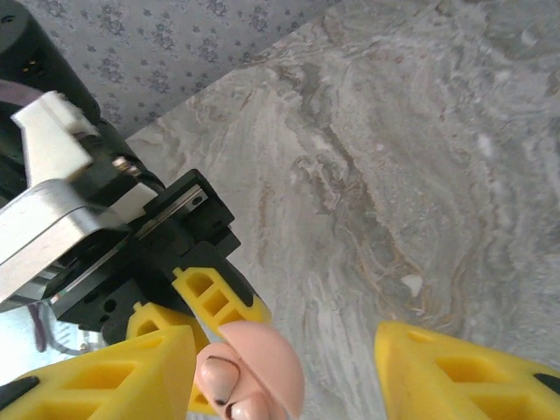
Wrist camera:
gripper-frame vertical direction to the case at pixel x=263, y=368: down
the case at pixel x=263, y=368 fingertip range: 4.2 cm
